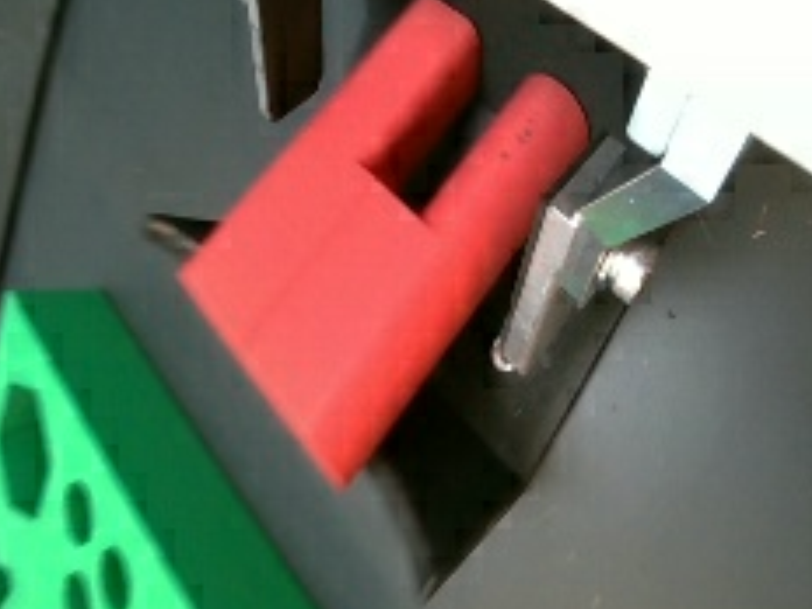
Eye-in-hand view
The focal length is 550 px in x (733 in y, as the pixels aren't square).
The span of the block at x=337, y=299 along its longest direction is 4.0 in.
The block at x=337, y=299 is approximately 2.5 in in width.
